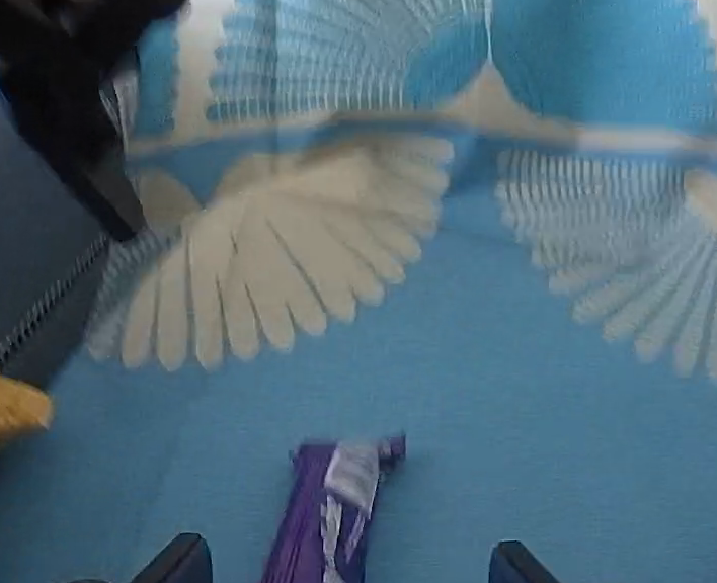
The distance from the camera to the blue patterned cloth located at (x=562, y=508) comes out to 22.2 cm.
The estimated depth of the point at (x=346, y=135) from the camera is 35.4 cm.
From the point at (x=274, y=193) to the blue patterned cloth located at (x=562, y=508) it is 18.8 cm.
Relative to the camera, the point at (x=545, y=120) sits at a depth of 36.5 cm.
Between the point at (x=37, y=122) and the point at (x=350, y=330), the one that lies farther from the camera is the point at (x=350, y=330).
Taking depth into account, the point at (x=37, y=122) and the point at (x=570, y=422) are 20.1 cm apart.
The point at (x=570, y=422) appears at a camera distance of 25.8 cm.
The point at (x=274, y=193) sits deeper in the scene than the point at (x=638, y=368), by 4.8 cm.
